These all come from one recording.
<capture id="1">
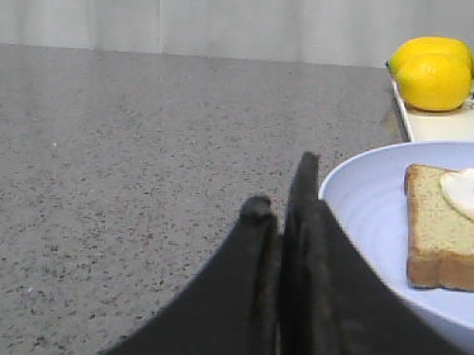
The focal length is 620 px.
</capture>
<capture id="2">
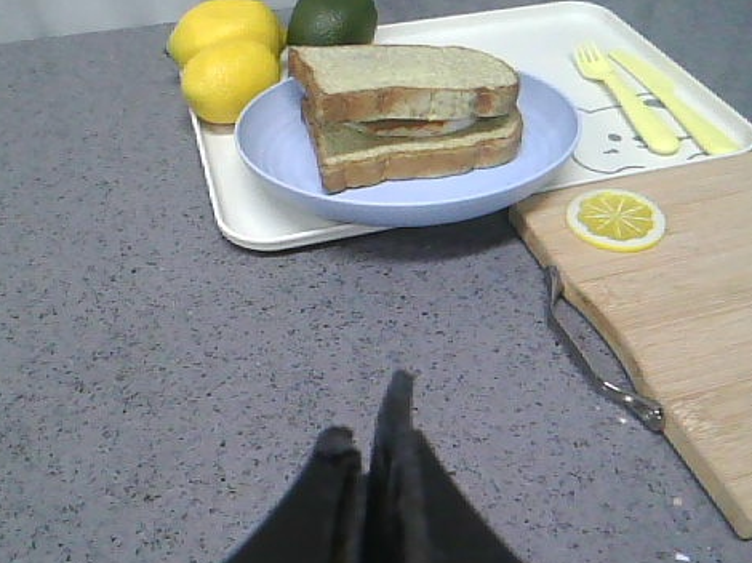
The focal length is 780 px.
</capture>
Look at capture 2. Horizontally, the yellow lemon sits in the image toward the left.
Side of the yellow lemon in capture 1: right.
